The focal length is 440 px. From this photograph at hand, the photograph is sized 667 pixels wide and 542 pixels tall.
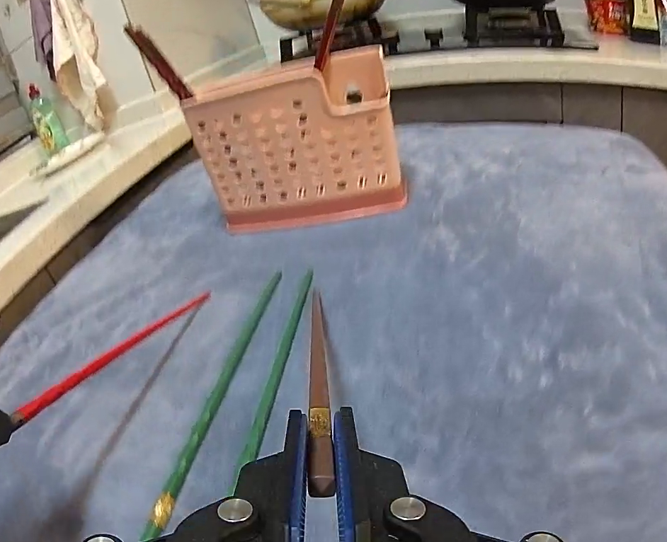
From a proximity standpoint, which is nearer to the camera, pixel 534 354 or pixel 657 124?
pixel 534 354

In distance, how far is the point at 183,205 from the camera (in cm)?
53.9

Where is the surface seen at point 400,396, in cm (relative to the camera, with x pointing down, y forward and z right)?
(7.1, 24.0, 3.8)

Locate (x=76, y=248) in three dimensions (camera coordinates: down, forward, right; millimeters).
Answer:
(-41, 548, -364)

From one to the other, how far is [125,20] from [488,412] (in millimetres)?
995

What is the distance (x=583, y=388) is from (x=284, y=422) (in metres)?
0.17

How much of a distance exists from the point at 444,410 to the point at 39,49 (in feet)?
3.69

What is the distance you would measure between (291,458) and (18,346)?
16.81 inches

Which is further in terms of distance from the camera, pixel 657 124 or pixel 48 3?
pixel 48 3

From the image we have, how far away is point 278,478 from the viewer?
8.7 cm

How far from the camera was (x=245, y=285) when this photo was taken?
14.18 inches

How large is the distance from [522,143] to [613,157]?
114 millimetres

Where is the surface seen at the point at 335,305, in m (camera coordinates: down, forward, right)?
(0.025, 0.315, 0.002)

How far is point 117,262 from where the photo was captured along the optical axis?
458 mm

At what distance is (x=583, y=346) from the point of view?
23.4 centimetres

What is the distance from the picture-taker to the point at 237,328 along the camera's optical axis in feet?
1.04

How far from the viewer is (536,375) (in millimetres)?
227

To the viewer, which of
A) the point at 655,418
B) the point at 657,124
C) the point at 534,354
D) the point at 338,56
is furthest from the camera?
the point at 657,124

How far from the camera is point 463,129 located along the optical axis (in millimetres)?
552

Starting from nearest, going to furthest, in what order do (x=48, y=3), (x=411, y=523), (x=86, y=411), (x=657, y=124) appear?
(x=411, y=523)
(x=86, y=411)
(x=657, y=124)
(x=48, y=3)

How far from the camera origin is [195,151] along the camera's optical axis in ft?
2.62

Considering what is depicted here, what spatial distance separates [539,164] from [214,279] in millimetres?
356

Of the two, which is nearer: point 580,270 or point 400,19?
point 580,270
